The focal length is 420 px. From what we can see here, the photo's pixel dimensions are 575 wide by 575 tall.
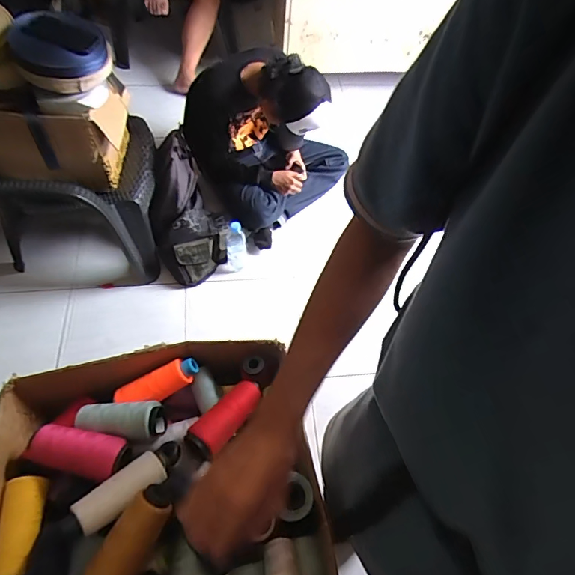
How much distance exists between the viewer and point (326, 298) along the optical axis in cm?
42.2

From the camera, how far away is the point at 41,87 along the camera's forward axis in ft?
3.259

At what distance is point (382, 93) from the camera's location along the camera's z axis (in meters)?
2.154

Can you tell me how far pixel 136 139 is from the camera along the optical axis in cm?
140.7

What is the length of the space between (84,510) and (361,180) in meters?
0.431

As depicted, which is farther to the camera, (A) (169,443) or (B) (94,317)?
(B) (94,317)

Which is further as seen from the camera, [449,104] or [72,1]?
[72,1]

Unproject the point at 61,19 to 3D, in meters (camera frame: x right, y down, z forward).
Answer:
(-0.535, -0.634, 0.997)

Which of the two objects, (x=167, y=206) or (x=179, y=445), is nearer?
(x=179, y=445)

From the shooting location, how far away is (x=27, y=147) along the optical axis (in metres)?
1.102

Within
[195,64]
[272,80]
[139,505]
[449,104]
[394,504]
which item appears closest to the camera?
[449,104]

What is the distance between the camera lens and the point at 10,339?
4.263ft

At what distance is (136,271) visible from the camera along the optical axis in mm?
1467

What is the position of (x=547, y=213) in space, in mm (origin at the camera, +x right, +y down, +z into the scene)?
(115, -33, 187)

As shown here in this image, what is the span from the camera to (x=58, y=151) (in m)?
1.126

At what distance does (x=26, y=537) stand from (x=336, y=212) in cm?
156.0

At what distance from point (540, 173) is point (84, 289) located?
1.489 metres

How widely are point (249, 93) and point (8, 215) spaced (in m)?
0.875

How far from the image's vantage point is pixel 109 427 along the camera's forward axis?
0.526m

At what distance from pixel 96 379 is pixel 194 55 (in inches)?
75.27

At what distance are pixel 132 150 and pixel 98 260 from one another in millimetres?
389

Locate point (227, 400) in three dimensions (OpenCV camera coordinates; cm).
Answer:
(-7.7, 14.4, 54.1)

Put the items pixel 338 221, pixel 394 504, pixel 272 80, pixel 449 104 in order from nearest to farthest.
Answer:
pixel 449 104, pixel 394 504, pixel 272 80, pixel 338 221
